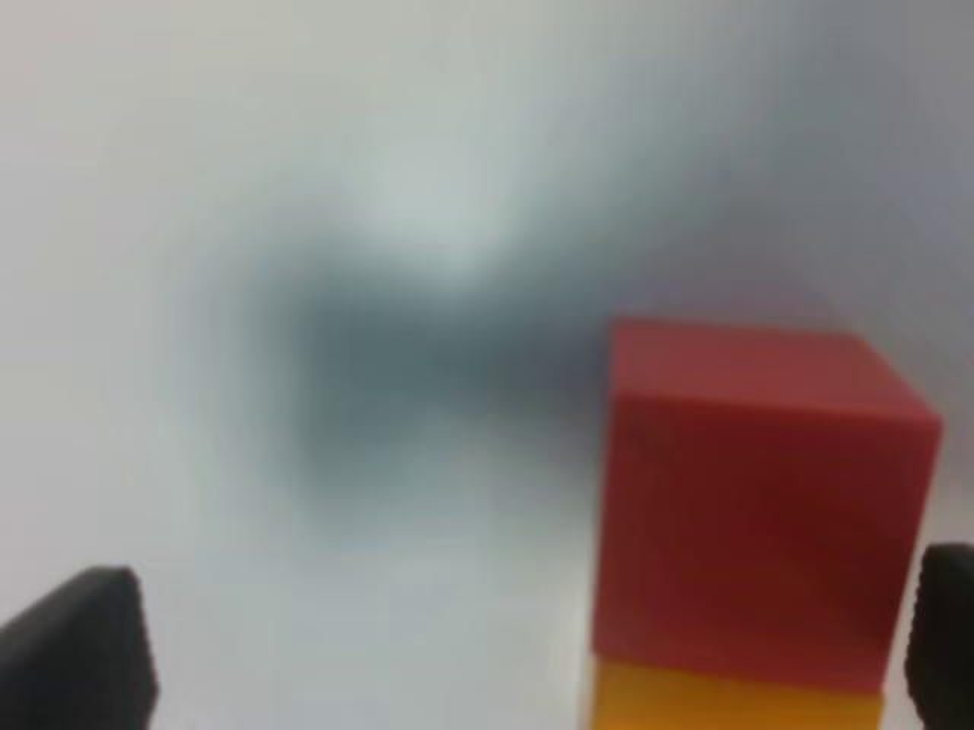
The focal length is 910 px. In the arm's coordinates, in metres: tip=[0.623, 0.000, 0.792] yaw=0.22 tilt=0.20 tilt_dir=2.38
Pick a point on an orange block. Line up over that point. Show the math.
Orange block: pixel (731, 703)
Spot straight below the gripper: (538, 480)
Gap right in the picture ≈ 0.029 m
Gap up in the picture ≈ -0.017 m
Picture right, in the arm's axes = (cos(yaw), sin(yaw)) = (cos(0.22), sin(0.22)) = (0.976, 0.218)
Picture up, in the arm's axes = (-sin(yaw), cos(yaw)) = (-0.218, 0.976)
Move = gap right × picture right + gap up × picture up = 0.029 × (0.976, 0.218) + (-0.017) × (-0.218, 0.976) = (0.032, -0.010) m
Goal = tip + move = (0.623, 0.000) + (0.032, -0.010) = (0.655, -0.010) m
Length of the move = √(0.032² + (-0.010)²) = 0.034 m
Lined up before moving (within 0.02 m)? 0.034 ≥ 0.02, so no
